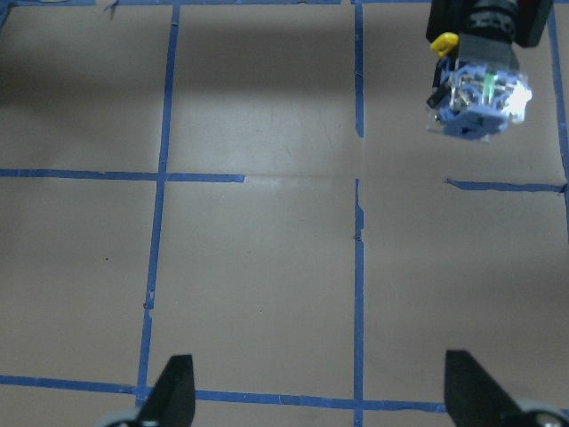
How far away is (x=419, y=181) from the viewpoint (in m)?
0.485

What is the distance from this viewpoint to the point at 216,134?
0.509 m

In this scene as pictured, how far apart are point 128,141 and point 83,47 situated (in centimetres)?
15.0

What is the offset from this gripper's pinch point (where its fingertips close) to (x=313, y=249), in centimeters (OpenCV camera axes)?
(1.9, -1.6, 31.7)

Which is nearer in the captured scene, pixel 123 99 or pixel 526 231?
pixel 526 231

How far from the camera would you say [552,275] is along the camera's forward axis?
457 millimetres

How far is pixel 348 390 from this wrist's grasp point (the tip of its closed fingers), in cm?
32.1

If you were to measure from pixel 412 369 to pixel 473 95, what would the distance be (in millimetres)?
308

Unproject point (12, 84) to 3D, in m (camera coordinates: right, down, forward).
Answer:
(-0.359, -0.170, 0.538)

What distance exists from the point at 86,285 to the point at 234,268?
175mm

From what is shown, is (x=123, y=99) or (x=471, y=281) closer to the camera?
(x=471, y=281)

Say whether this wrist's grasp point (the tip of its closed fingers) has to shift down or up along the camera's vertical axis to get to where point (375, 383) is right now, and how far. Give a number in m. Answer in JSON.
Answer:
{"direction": "down", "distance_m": 0.126}

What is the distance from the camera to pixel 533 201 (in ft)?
1.553

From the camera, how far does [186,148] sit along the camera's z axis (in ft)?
1.668

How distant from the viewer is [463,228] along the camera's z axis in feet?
1.549

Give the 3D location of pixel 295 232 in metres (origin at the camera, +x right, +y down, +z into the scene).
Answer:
(0.011, 0.022, 0.482)

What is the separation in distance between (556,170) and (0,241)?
26.25 inches

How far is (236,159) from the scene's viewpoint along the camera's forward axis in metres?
0.502

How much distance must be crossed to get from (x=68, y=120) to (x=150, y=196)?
151 millimetres

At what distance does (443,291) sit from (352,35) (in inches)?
13.06

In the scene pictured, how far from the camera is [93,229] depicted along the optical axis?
49.6cm

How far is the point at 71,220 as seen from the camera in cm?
49.9

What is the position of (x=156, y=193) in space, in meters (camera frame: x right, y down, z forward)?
(-0.157, -0.024, 0.500)

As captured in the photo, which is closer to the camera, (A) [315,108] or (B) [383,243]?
(B) [383,243]

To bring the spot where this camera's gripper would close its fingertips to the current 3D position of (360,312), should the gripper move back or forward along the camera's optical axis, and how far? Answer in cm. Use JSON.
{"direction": "forward", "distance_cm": 30.1}
